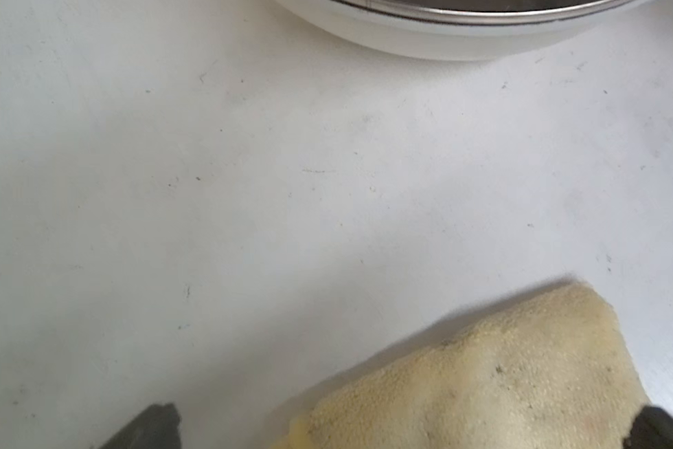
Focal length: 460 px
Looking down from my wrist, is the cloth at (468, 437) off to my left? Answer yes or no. no
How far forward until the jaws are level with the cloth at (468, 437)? ~51 millimeters
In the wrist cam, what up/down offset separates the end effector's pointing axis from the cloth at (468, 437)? 78 millimeters down
